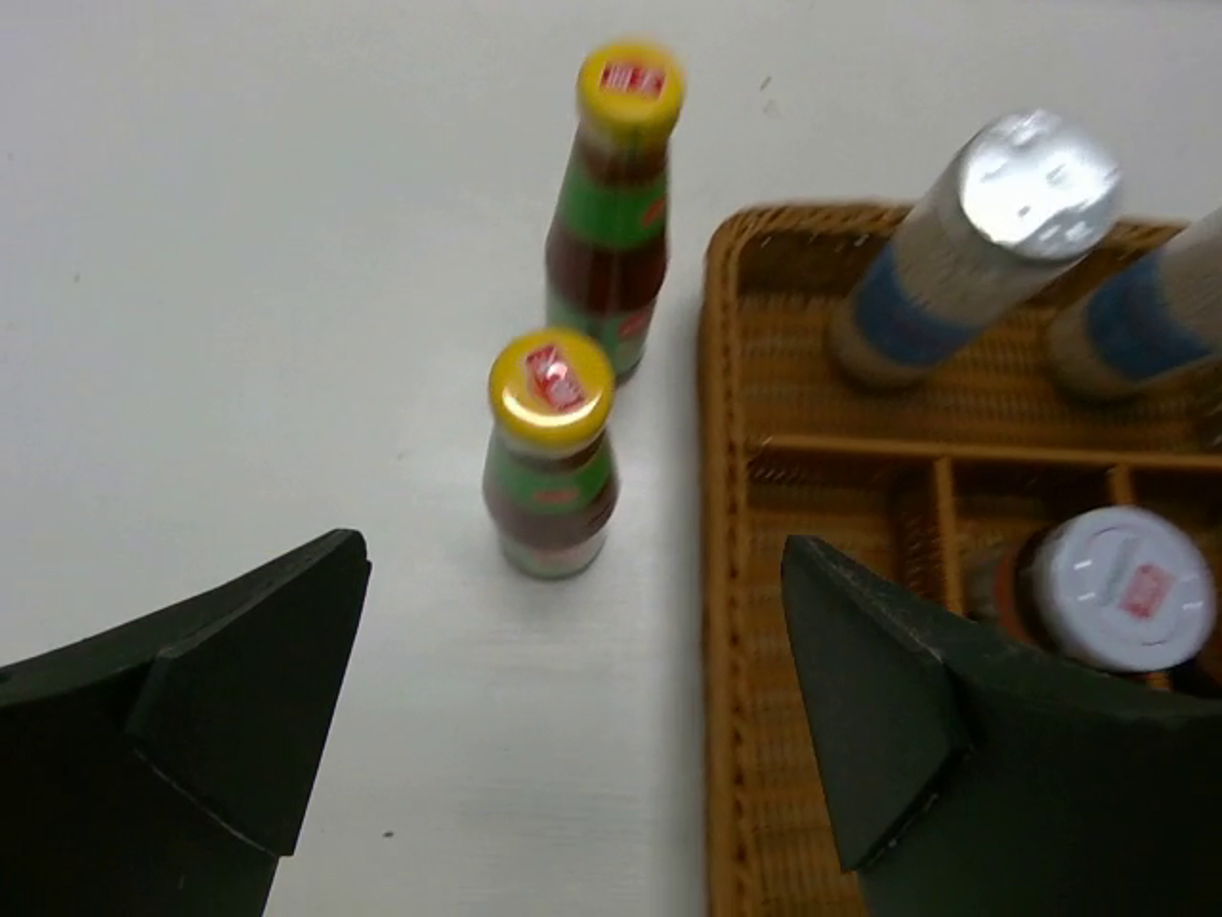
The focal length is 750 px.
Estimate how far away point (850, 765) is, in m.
0.108
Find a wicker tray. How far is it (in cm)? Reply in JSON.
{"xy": [913, 478], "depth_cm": 35.4}
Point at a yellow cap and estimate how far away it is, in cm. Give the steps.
Position in the image: (554, 377)
Endpoints: (489, 388), (613, 388)
Apparent span = 613 - 489 = 124 px
Real span ≈ 3.2 cm
Distance from the camera = focal length × real span / apparent span = 750 × 3.2 / 124 = 19.4 cm
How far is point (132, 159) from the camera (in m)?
0.425
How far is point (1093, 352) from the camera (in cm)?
37.1
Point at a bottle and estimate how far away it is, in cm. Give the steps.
Position in the image: (604, 258)
Endpoints: (561, 197), (667, 218)
Apparent span = √((667 - 561)² + (218 - 197)²) = 108 px
Real span ≈ 4.0 cm
Distance from the camera = focal length × real span / apparent span = 750 × 4.0 / 108 = 27.8 cm
